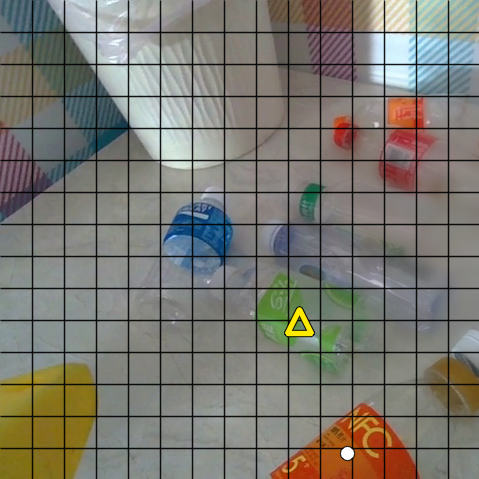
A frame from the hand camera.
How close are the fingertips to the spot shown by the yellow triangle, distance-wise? Close to 22.8 centimeters.
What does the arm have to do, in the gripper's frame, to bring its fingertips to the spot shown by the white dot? It needs 3.0 centimeters to the right, 15.8 centimeters down and 9.4 centimeters forward.
